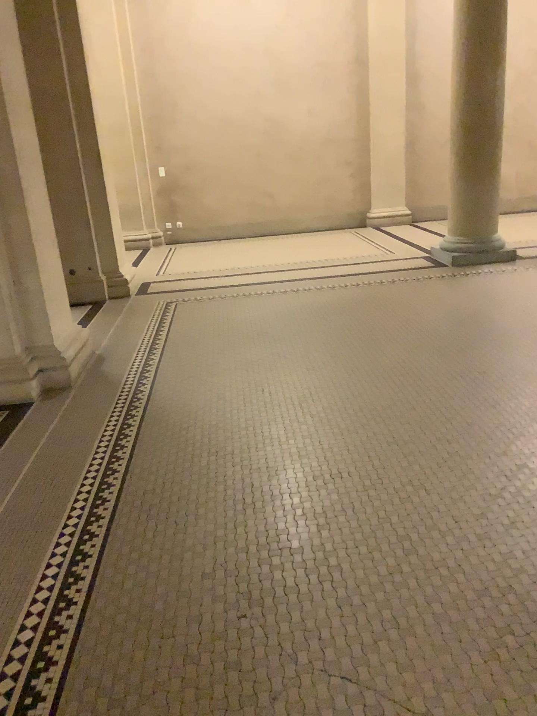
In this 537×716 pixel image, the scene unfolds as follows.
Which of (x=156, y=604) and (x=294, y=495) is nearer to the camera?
(x=156, y=604)

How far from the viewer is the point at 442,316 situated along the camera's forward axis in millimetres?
4809

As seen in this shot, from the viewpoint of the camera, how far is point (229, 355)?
13.9 feet

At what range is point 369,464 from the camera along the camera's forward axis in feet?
8.76

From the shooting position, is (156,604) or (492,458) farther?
(492,458)

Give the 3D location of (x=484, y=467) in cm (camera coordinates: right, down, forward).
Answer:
(93, 50, 257)

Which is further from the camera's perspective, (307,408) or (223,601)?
(307,408)

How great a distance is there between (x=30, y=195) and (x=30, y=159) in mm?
219

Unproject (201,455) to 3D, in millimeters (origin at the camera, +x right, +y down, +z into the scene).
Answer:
(-319, 513, 2883)

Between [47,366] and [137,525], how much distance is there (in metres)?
1.82

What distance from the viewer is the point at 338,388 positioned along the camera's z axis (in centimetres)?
351

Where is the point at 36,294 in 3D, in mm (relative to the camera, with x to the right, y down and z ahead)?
(-1494, -365, 3848)

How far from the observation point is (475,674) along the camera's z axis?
1588 mm

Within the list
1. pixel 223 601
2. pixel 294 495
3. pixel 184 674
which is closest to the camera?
pixel 184 674

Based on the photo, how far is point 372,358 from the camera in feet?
13.0

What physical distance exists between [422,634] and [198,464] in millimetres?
1358

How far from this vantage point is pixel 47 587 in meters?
2.05

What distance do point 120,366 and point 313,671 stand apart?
2.90m

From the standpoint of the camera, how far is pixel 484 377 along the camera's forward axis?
11.5 ft

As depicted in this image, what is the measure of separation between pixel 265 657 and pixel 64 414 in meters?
2.18

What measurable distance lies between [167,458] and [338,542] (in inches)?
41.2

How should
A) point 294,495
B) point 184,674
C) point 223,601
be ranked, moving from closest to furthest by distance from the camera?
point 184,674
point 223,601
point 294,495

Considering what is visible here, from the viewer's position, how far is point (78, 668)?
1.72 meters
